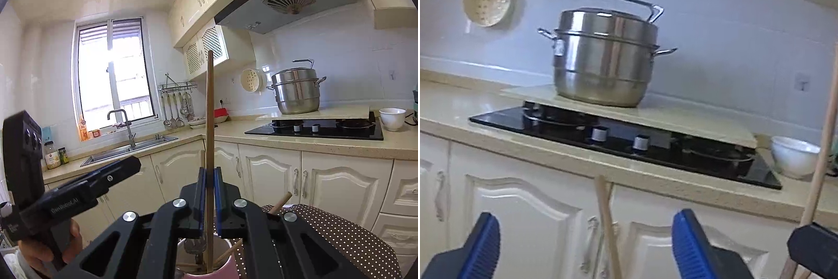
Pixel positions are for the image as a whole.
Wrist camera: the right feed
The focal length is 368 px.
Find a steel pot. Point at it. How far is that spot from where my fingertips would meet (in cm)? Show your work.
Where the fingertips would meet: pixel (582, 221), depth: about 13.1 cm
Steel pot: pixel (608, 58), depth: about 91.1 cm
Ahead = object depth - fingertip depth = 91.1 - 13.1 = 78.0 cm
Right of the fingertips: about 6.3 cm
Down from the fingertips: about -20.2 cm
Distance = sqrt(ahead^2 + right^2 + down^2) = sqrt(78.0^2 + 6.3^2 + (-20.2)^2) = 80.8 cm
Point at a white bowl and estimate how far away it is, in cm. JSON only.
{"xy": [796, 154], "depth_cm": 76.5}
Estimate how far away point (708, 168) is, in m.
0.771
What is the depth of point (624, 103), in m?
0.961
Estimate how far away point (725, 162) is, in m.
0.847
